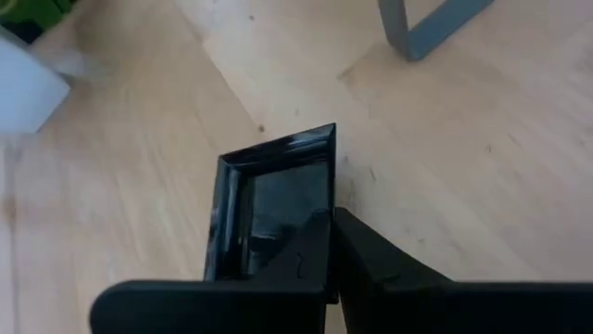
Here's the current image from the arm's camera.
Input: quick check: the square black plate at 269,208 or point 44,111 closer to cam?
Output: square black plate at 269,208
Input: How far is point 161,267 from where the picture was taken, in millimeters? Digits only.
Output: 140
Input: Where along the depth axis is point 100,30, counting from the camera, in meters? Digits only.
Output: 0.242
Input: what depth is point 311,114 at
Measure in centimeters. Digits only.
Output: 13.7
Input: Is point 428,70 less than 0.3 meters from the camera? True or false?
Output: True
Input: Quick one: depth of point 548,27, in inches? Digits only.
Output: 4.3
